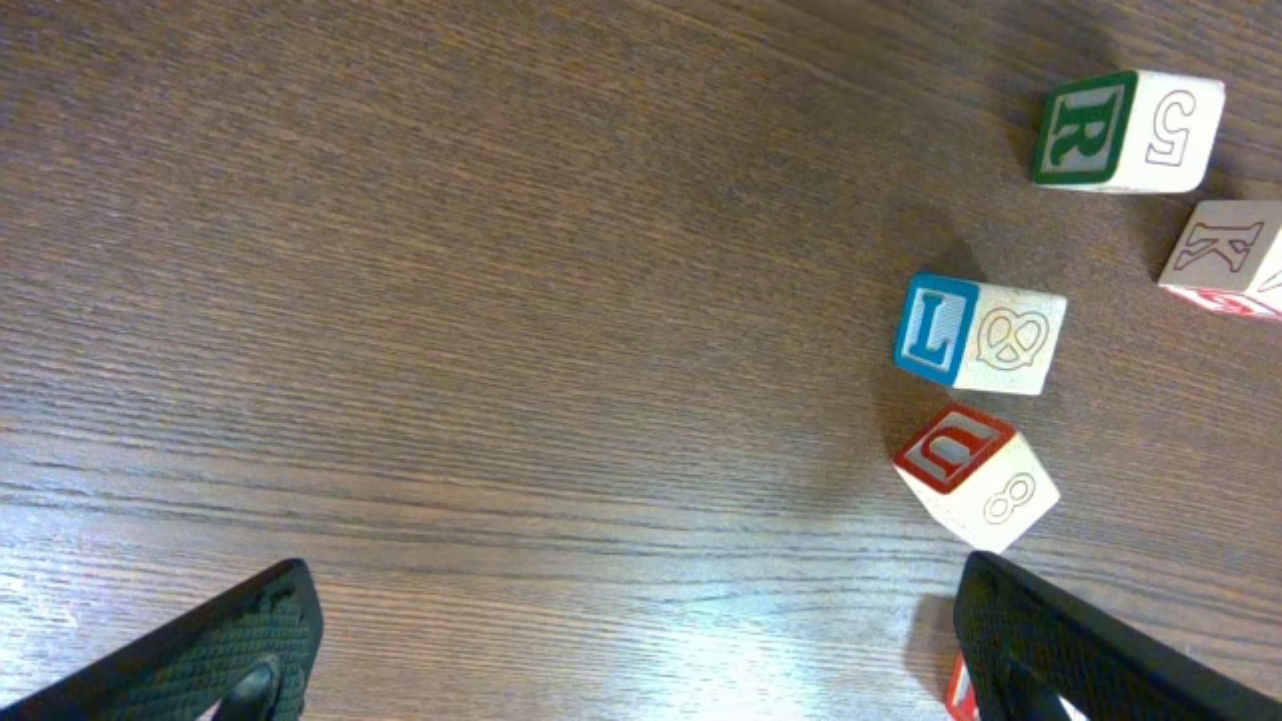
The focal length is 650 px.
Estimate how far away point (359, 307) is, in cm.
17.3
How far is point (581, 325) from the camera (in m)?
0.187
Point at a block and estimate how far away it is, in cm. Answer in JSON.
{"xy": [1132, 119], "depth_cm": 17.4}
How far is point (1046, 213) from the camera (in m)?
0.211
